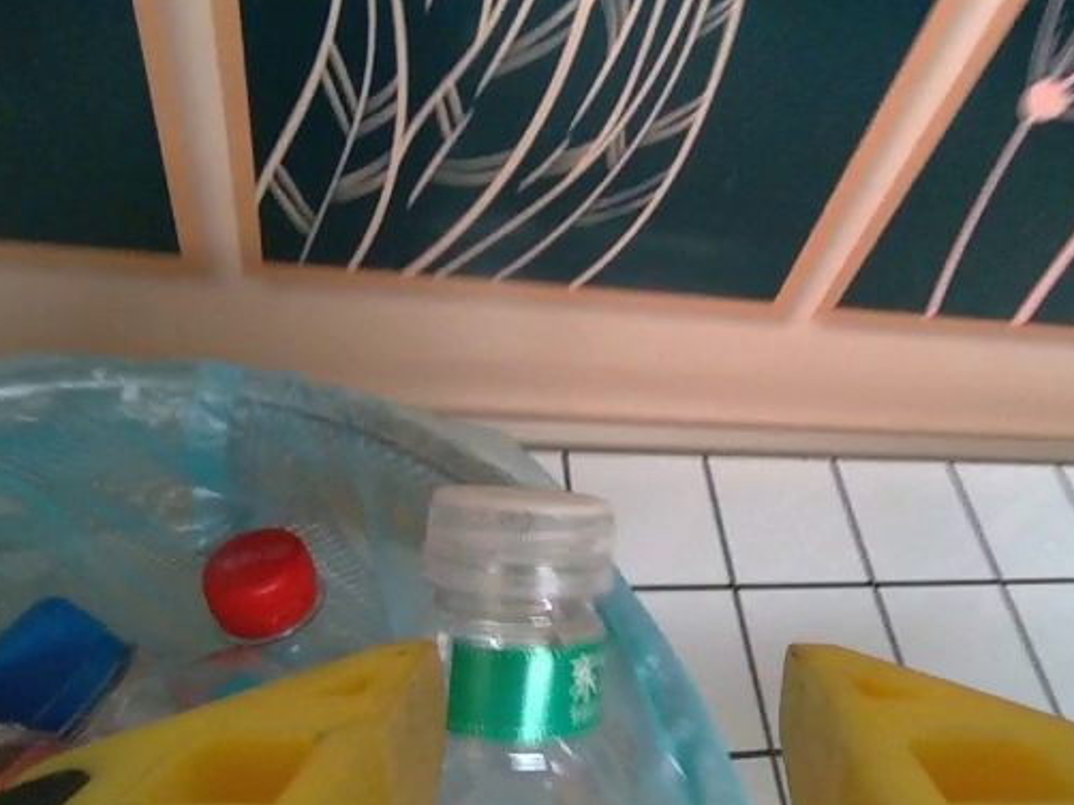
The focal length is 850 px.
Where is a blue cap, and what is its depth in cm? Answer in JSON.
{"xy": [39, 656], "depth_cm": 19.0}
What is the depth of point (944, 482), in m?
0.63
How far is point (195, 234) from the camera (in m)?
0.45
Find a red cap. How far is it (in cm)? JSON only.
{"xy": [262, 583], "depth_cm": 23.4}
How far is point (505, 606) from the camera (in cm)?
16.6
